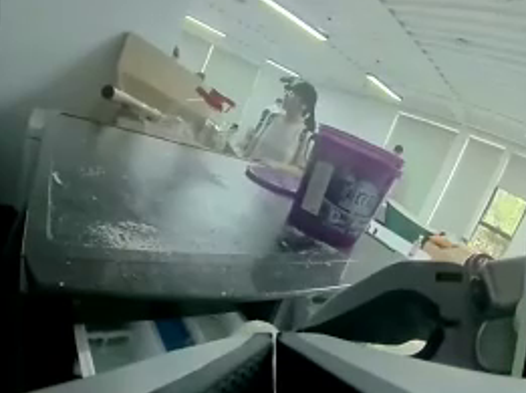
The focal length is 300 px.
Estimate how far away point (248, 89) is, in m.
5.953
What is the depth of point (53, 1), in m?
1.030
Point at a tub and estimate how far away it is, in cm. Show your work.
Pixel: (341, 184)
Edge pixels: (302, 176), (377, 205)
Size in pixels = √((377 - 302)² + (205 - 176)²) = 80 px
Real size ≈ 12.8 cm
Distance from the camera = focal length · real size / size in pixels = 300 · 12.8 / 80 = 48.0 cm
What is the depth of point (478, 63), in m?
3.061
